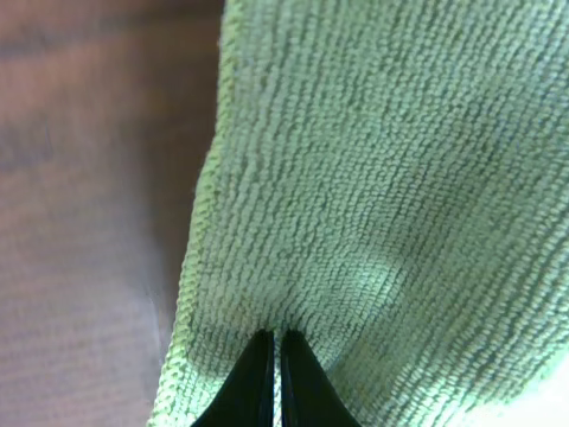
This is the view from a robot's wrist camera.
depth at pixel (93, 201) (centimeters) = 8
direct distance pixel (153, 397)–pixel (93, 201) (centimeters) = 5
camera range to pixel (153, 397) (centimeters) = 10
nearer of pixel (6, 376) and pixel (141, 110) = pixel (141, 110)
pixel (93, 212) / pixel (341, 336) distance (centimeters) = 6
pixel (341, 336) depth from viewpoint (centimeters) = 9
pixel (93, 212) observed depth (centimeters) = 8
